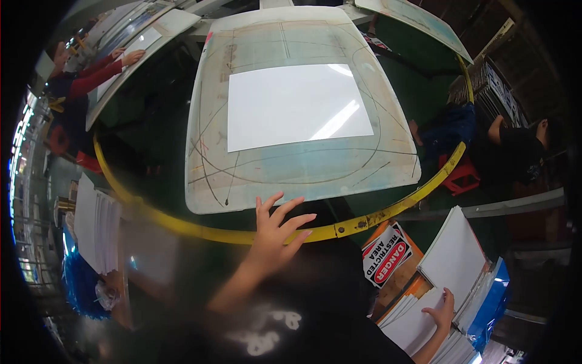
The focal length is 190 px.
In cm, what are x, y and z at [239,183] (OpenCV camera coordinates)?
(-12.1, -0.3, 39.6)

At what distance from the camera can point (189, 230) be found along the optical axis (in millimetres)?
429

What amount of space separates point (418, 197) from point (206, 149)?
0.670 metres

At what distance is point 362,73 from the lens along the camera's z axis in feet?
1.497

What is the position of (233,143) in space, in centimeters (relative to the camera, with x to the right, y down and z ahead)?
(-21.6, -14.9, 62.2)

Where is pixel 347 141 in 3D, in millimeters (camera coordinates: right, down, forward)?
(122, -101, 416)

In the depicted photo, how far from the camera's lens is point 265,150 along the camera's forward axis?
1.334ft

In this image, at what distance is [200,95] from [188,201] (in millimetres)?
304

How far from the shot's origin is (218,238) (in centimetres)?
43.7

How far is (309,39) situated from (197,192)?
58.7 cm

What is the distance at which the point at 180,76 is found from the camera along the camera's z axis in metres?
1.010

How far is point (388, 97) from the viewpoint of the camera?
44.2 cm

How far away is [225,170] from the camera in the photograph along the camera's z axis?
40.3cm

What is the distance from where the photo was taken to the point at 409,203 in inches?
21.25

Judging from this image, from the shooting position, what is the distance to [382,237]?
1.092m

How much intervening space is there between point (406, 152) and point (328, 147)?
21.1 cm
